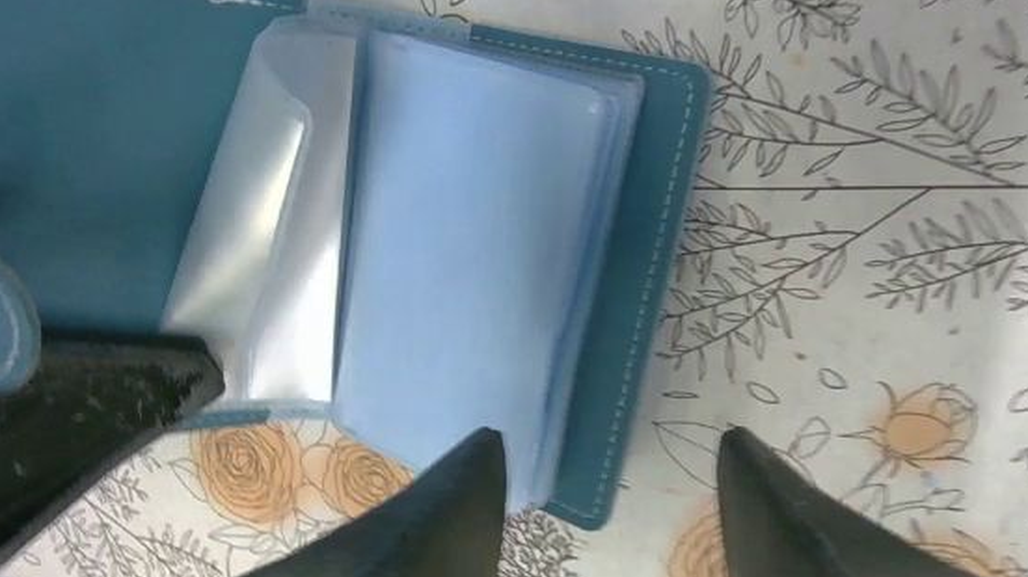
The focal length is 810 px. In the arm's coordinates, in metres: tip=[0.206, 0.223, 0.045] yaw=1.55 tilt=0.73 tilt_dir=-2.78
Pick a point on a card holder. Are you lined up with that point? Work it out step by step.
Card holder: at (105, 45)
Where the gripper would land if lowered vertically: (669, 391)
Gap right in the image: about -0.091 m
Gap up in the image: about 0.073 m
Image right, in the arm's axes = (cos(yaw), sin(yaw)) = (cos(1.55), sin(1.55)) = (0.021, 1.000)
Image up, in the arm's axes = (-sin(yaw), cos(yaw)) = (-1.000, 0.021)
Move = gap right * image right + gap up * image up = -0.091 * (0.021, 1.000) + 0.073 * (-1.000, 0.021) = (-0.075, -0.089) m
Target = tip + move = (0.206, 0.223) + (-0.075, -0.089) = (0.131, 0.134) m
Length of the move = sqrt((-0.075)^2 + (-0.089)^2) = 0.116 m
Lined up (within 0.02 m)? 0.116 >= 0.02, so no
